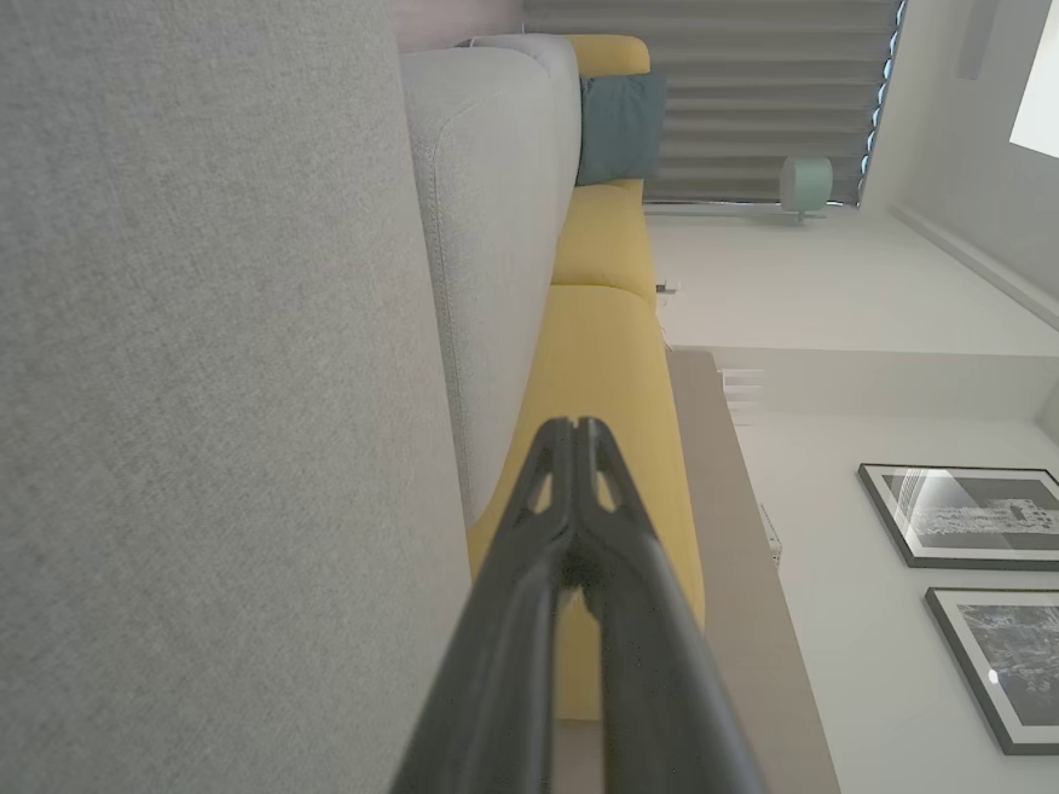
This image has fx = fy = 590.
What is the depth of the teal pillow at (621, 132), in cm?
250.5
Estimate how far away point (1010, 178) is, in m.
2.722
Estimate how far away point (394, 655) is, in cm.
33.9
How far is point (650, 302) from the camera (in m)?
1.802
